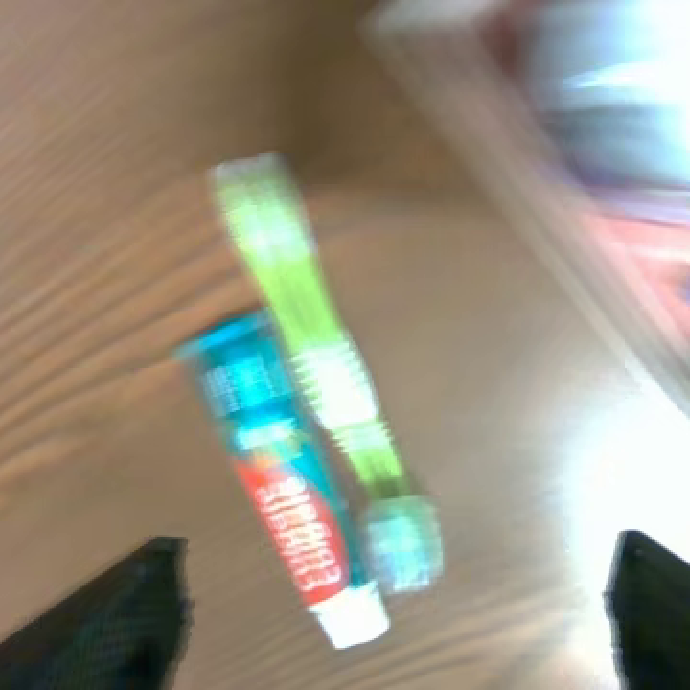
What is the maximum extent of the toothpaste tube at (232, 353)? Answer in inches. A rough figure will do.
~6 inches
